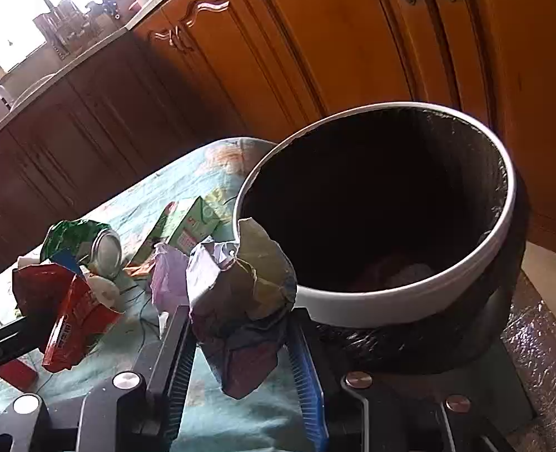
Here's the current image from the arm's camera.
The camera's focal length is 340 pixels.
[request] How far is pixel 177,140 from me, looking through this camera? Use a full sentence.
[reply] Along the camera's viewing axis, pixel 177,140 is 148.6 centimetres out.
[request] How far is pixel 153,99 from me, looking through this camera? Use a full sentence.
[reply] Along the camera's viewing axis, pixel 153,99 is 135.9 centimetres out.
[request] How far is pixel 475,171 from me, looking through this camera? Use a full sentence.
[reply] Along the camera's viewing axis, pixel 475,171 is 22.5 centimetres out.
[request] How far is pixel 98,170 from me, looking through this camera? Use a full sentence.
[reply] Along the camera's viewing axis, pixel 98,170 is 133.7 centimetres out.
